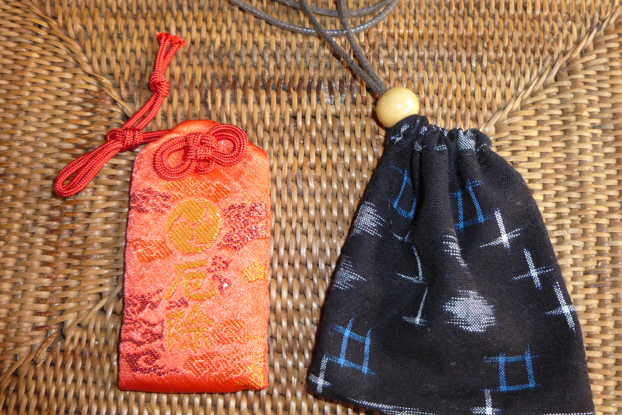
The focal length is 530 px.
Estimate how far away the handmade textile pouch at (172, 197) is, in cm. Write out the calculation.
Edge pixels: (161, 34), (161, 390)
True size ≈ 11.5 cm
Size in pixels = 390 − 34 = 356 px
Distance from the camera = focal length × true size / size in pixels = 530 × 11.5 / 356 = 17.1 cm
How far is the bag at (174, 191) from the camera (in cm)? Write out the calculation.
Edge pixels: (163, 32), (160, 392)
True size ≈ 11.6 cm
Size in pixels = √((163 − 160)² + (392 − 32)²) = 360 px
Distance from the camera = focal length × true size / size in pixels = 530 × 11.6 / 360 = 17.1 cm
